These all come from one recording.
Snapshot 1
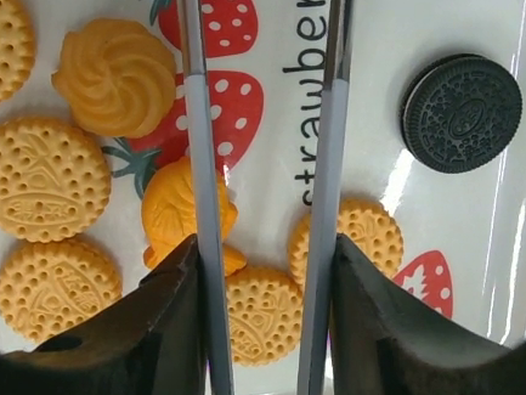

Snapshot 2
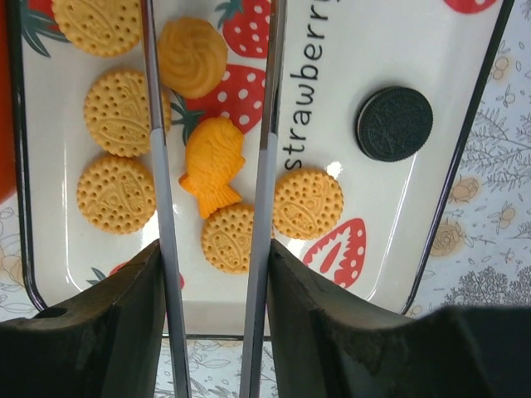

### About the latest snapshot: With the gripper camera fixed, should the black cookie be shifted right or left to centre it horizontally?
left

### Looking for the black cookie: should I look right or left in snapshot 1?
right

